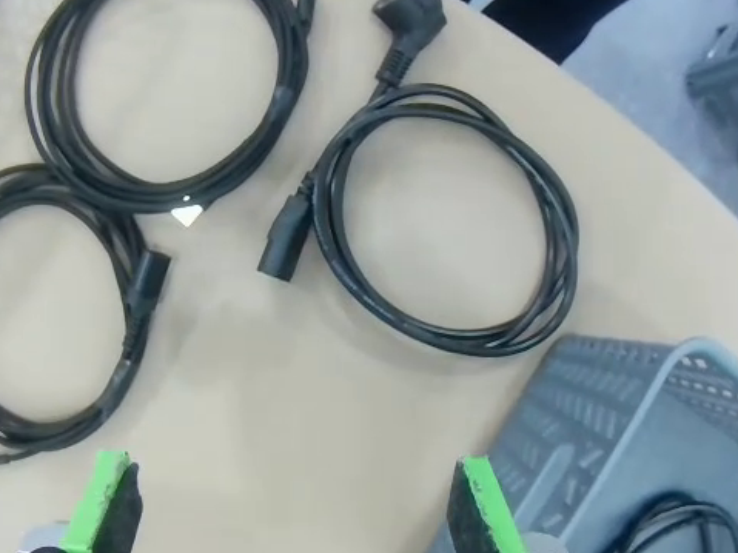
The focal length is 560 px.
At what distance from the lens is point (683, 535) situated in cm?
34.0

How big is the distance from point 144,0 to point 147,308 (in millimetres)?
189

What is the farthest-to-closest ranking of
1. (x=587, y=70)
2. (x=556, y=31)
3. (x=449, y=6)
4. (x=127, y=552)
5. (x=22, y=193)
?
(x=587, y=70)
(x=556, y=31)
(x=449, y=6)
(x=22, y=193)
(x=127, y=552)

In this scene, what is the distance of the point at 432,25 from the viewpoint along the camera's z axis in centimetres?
29.6

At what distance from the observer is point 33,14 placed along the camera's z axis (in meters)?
0.29

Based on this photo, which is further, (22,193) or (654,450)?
(654,450)

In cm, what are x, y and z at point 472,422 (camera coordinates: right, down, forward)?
(6.2, 8.7, 32.5)

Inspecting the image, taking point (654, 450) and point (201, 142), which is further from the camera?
point (654, 450)

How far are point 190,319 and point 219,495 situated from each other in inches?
4.19

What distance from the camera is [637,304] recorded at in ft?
1.10

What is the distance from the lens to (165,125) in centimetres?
30.2

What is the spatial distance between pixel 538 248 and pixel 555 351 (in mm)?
62

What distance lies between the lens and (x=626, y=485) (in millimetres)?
333

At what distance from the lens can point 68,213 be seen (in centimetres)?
29.7

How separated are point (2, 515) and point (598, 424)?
14.34 inches

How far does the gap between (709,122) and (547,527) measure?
1416mm

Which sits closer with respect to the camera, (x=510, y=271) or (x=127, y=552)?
(x=127, y=552)

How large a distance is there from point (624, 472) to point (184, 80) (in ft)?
1.22

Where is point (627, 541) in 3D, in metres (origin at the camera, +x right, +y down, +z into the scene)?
(0.177, 0.177, 0.323)

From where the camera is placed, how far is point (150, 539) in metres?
0.30

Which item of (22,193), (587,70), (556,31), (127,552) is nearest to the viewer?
(127,552)

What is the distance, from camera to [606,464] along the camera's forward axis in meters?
0.20

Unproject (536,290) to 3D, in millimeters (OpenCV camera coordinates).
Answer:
(101, 8, 327)
